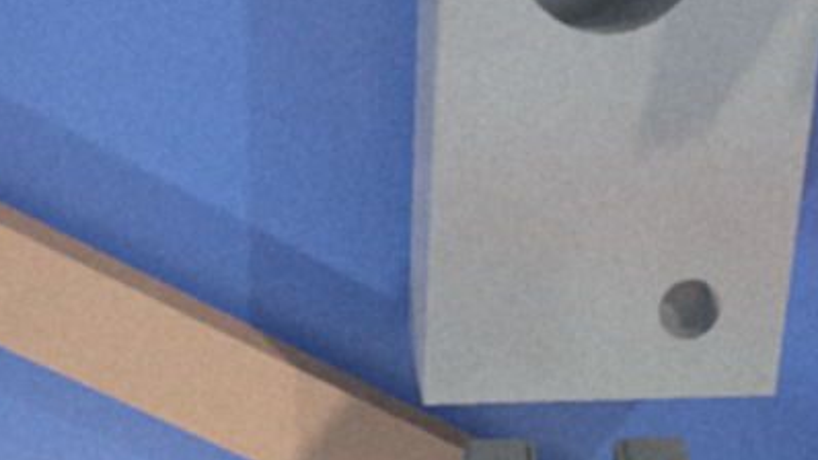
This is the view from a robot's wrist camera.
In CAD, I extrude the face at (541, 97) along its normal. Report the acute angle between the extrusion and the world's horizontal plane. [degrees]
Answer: 90°
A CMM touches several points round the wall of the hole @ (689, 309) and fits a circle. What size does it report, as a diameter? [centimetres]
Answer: 1 centimeter
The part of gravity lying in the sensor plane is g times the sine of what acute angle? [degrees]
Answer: 17°
